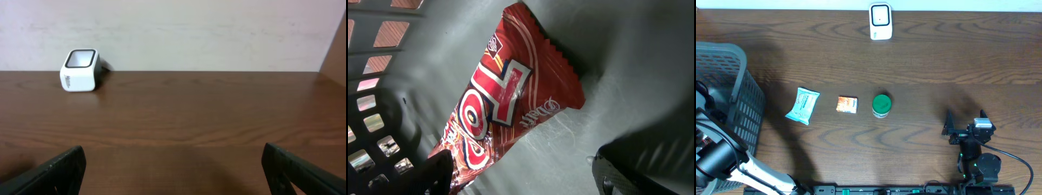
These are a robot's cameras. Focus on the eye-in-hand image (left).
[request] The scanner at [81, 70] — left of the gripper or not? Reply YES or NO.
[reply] YES
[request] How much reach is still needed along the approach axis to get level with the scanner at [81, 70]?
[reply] 14 in
